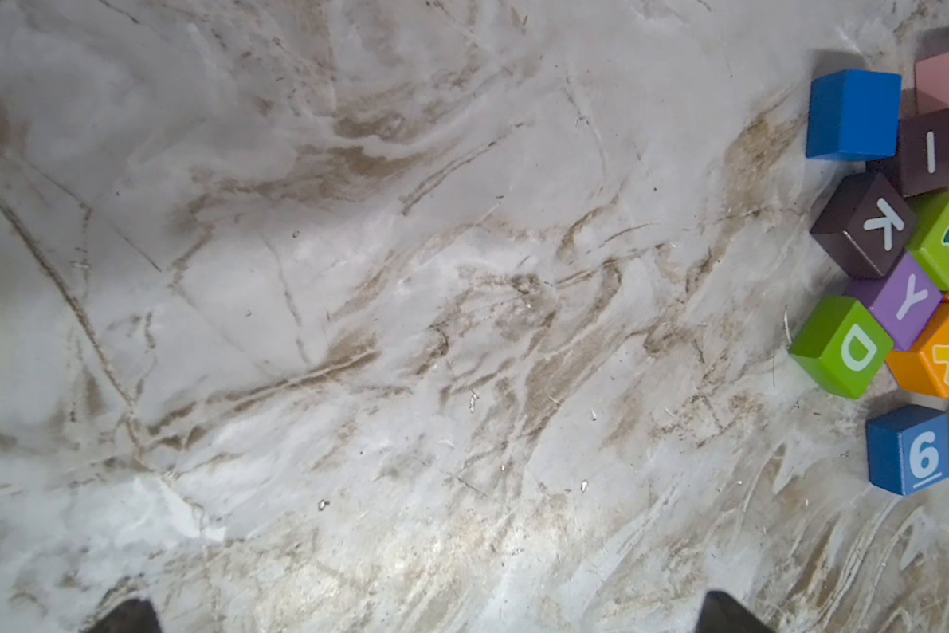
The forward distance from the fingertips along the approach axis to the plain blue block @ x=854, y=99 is 6.3 inches.
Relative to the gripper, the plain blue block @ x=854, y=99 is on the right.
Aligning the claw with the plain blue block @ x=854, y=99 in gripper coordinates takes 6.5 inches to the right and 2.6 inches up.
